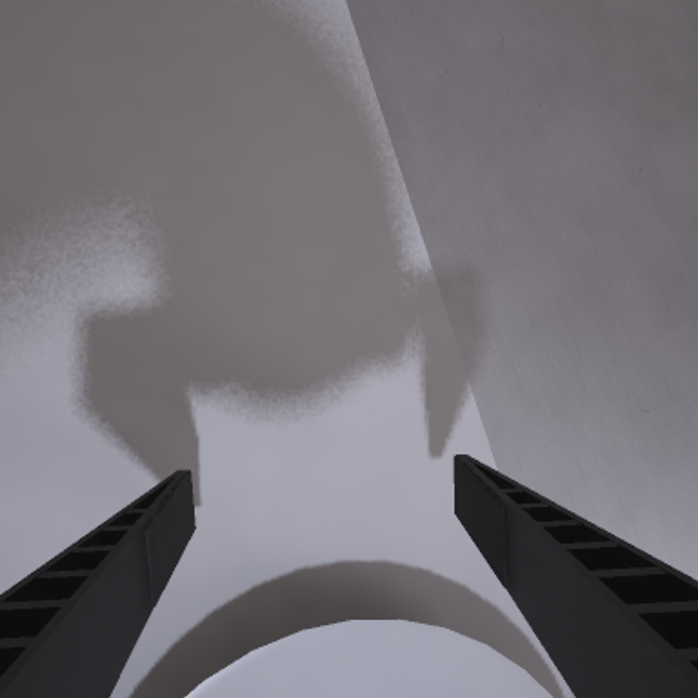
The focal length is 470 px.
Prompt: How far to the side of the end effector does the spot at 637,493 lie? Give it in inches.
Response: right 4.5

Prompt: Should the TCP slide left or right to align with the spot at 451,442?
Response: right

Prompt: the 3d offset from hand to the spot at 171,213 in hand frame
Give it in inches.
Response: left 1.9, then up 3.2, then forward 1.2

Prompt: Give the along-axis distance from the fingertip plane to the spot at 637,493. Give it in inches. Number only.
Response: 1.4

Prompt: Along the gripper's forward direction, how far do the fingertips have left to the spot at 451,442? Give it in inches. Number only.
Response: 1.1

